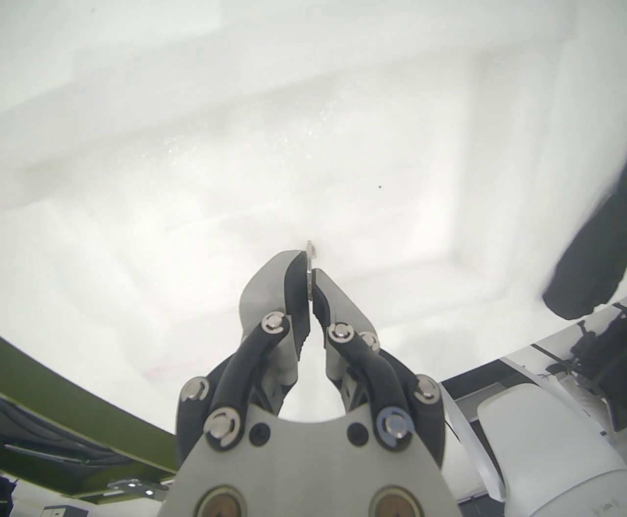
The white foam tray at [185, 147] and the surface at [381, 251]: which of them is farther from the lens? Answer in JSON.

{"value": "surface at [381, 251]"}

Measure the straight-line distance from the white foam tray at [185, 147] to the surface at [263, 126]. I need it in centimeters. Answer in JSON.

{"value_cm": 4.4}

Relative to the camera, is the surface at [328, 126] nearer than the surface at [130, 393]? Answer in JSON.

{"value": true}

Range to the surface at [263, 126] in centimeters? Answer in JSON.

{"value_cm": 12.4}

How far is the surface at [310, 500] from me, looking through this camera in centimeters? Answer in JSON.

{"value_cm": 4.7}

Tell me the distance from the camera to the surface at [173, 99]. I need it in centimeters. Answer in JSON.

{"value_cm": 11.3}

